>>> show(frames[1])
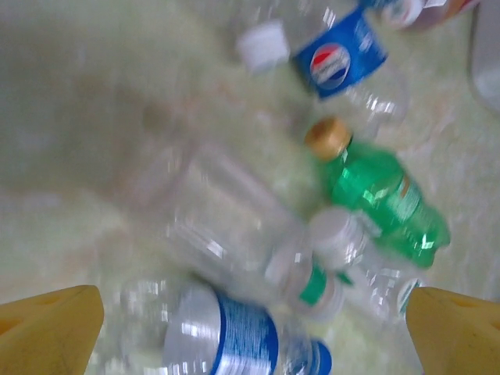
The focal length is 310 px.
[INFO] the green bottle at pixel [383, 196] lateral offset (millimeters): right 93
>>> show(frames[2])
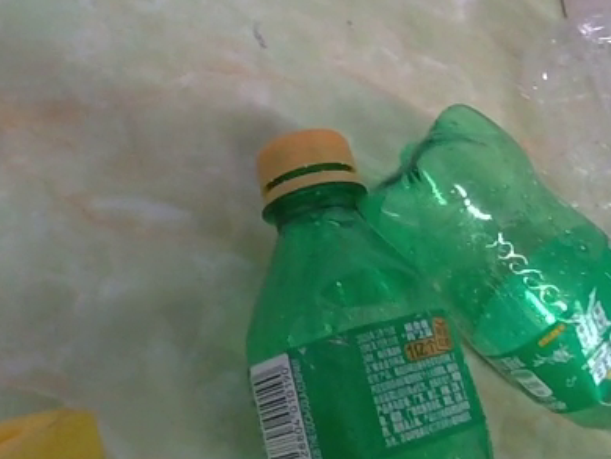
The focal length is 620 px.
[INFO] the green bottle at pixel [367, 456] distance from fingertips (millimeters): 51
